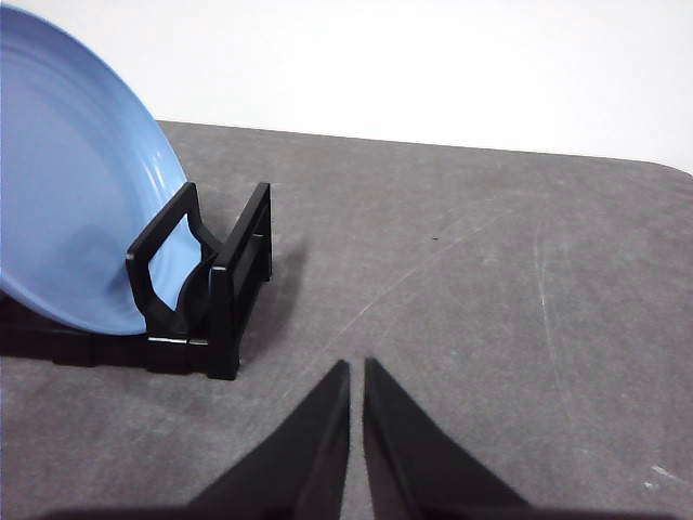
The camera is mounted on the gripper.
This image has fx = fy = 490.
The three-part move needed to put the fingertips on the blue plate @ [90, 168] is 7.0 in left, 0.4 in up and 8.9 in forward.
